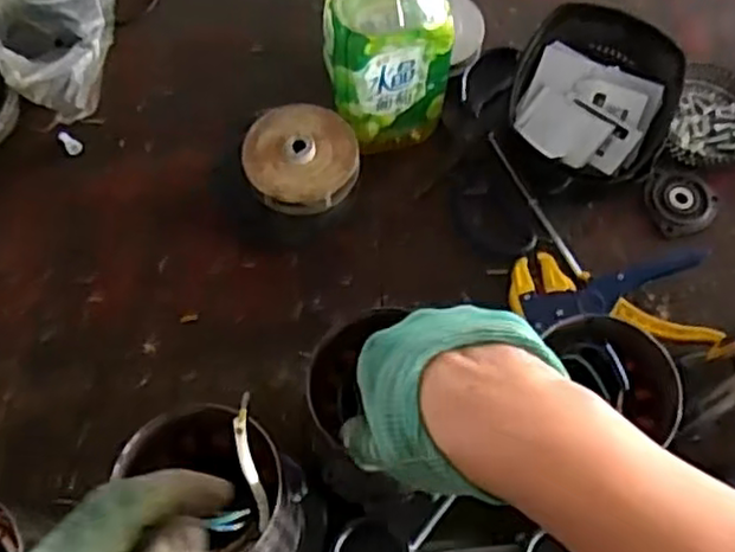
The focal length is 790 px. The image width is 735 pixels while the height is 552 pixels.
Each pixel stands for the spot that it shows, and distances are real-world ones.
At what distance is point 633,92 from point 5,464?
57.9 centimetres

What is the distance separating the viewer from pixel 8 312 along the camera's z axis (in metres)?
0.663

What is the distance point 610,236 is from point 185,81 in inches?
16.32

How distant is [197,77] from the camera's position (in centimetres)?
74.7

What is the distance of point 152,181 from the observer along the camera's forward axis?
2.325 ft

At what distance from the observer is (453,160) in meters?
0.709

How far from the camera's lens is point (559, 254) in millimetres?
675

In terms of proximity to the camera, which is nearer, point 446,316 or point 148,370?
point 446,316

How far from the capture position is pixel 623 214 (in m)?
0.692

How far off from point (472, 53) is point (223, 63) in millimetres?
237

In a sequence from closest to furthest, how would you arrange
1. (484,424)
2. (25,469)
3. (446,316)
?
1. (484,424)
2. (446,316)
3. (25,469)

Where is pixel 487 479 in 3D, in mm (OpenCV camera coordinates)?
(50, 84, 333)

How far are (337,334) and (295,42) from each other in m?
0.385

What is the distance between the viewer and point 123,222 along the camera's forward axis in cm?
69.1

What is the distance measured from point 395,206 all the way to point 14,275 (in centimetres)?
32.3

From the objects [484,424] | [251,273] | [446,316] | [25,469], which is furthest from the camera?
[251,273]

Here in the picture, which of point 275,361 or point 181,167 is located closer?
point 275,361

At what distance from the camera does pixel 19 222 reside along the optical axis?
690mm

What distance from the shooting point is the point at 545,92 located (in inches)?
27.13

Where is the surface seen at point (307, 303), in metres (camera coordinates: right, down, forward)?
(-0.049, 0.022, 0.658)

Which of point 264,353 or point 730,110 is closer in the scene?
point 264,353

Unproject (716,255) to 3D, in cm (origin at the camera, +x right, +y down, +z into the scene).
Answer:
(30.3, -1.8, 67.6)

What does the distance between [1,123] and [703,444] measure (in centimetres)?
64.1
